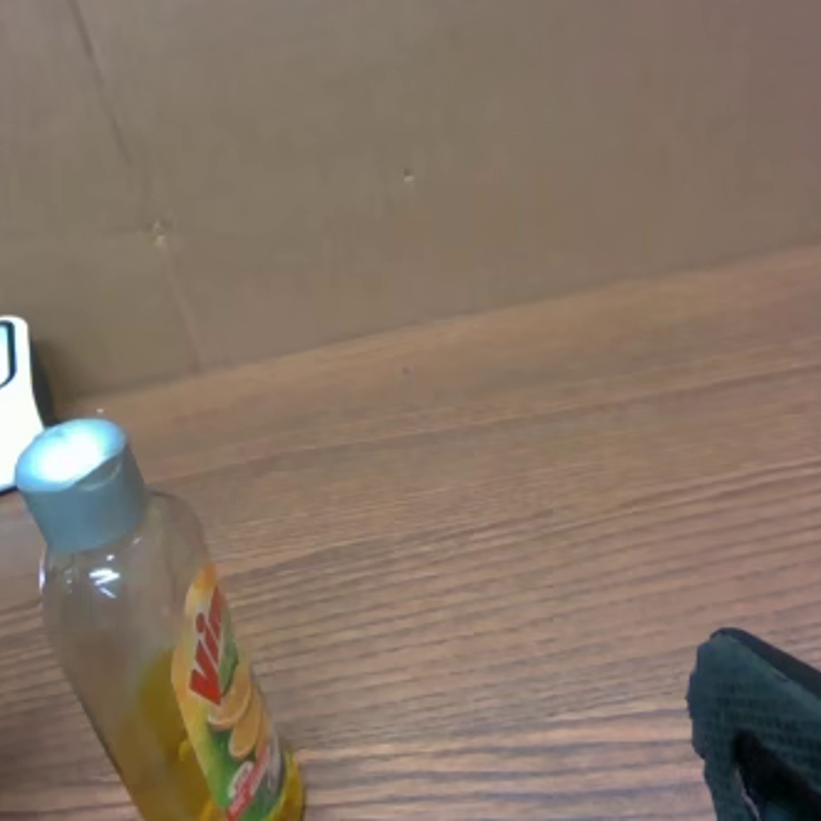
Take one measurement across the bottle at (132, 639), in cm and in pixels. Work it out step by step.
True span ≈ 4.8 cm
Opposite edges: (62, 668), (223, 603)
Span in the image = √((223 − 62)² + (668 − 603)²) = 174 px
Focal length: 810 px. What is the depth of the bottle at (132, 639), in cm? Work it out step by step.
Depth = focal length × true span / span in the image = 810 × 4.8 / 174 = 22.3 cm
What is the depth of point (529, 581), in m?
0.353
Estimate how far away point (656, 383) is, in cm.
46.8
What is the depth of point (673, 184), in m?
0.569
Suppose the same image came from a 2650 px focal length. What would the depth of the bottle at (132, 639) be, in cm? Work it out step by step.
Depth = focal length × true span / span in the image = 2650 × 4.8 / 174 = 73.1 cm
